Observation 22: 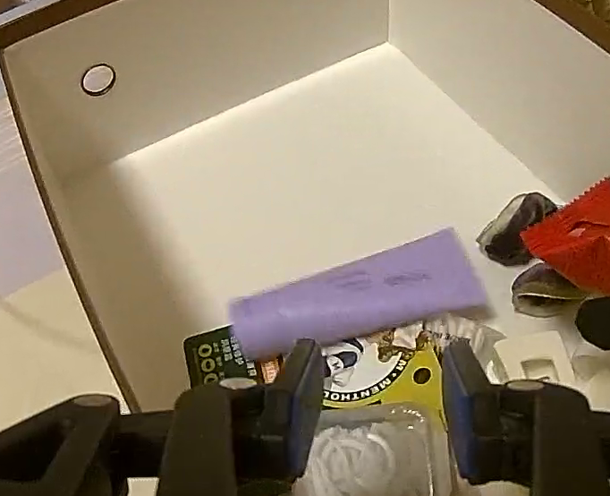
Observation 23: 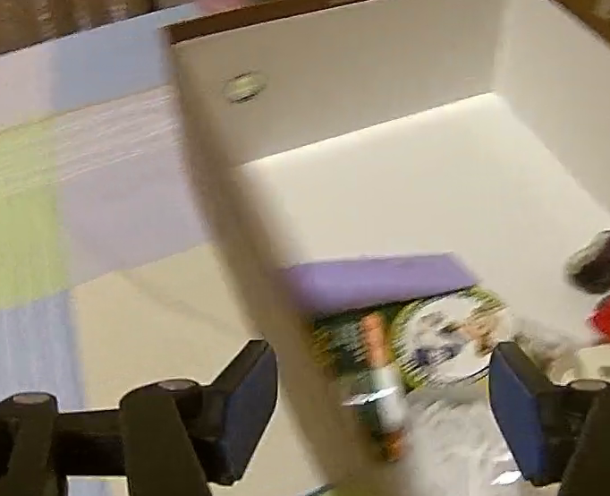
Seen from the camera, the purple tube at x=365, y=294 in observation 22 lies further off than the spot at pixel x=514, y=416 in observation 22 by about 19 cm.
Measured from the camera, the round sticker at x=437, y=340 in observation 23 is 34 cm away.
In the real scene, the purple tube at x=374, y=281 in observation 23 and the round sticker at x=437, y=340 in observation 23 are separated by 5 cm, point to point.
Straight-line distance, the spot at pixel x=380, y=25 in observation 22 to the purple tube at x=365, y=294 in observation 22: 21 cm.
